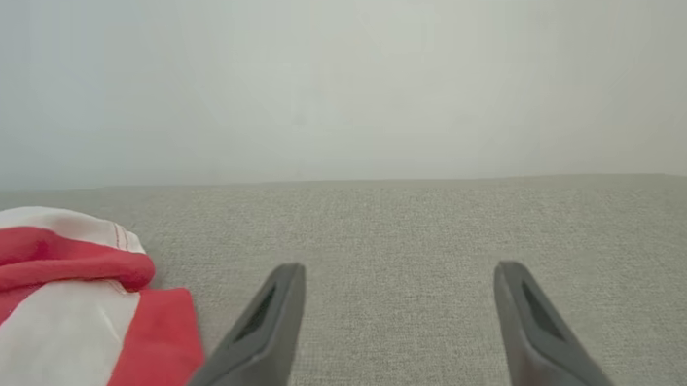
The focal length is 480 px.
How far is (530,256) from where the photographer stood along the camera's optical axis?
0.973ft

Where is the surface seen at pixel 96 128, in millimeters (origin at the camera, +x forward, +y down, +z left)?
(574, -70, 272)

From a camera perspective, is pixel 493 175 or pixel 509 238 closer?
pixel 509 238

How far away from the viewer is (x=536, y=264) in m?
0.289

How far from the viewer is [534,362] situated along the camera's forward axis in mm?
77

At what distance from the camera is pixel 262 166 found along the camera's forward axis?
58.3cm

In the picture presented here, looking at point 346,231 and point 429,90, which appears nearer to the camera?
point 346,231

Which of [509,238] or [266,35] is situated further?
[266,35]

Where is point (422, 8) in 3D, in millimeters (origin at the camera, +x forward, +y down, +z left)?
(479, -184, -79)

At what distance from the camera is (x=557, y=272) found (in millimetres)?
282

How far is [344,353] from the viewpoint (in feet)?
0.781

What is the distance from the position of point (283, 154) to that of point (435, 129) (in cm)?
17.8

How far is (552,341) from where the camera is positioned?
0.257 ft

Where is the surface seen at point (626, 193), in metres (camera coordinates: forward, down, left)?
(0.371, 0.000, -0.236)

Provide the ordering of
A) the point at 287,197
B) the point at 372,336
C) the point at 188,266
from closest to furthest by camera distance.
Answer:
the point at 372,336, the point at 188,266, the point at 287,197

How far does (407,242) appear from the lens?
0.318 m

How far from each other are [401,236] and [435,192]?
7.7cm

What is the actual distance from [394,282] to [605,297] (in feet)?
0.417

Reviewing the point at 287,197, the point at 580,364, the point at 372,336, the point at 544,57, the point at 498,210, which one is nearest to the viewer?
the point at 580,364

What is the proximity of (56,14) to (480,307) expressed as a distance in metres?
0.500

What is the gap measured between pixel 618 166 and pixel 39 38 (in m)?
0.651

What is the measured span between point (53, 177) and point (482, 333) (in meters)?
0.562

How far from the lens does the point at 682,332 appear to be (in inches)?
9.27
